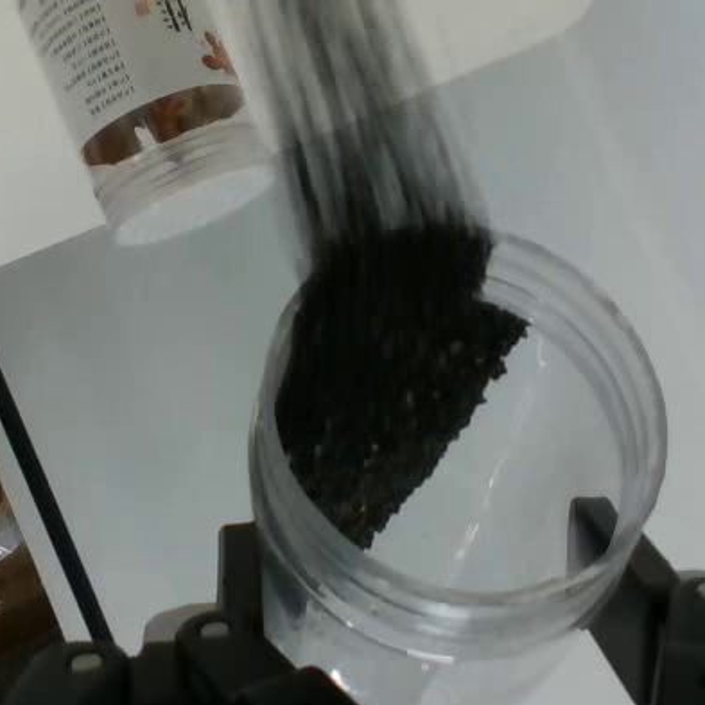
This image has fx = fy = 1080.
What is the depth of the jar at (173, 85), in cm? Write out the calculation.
True size ≈ 6.0 cm
Edges: (70, 129), (230, 62)
Size in pixels = √((230 − 70)² + (129 − 62)²) = 173 px
Depth = focal length × true size ÷ size in pixels = 1080 × 6.0 ÷ 173 = 37.5 cm
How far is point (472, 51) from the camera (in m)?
0.792
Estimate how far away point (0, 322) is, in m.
1.154
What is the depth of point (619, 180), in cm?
101.3
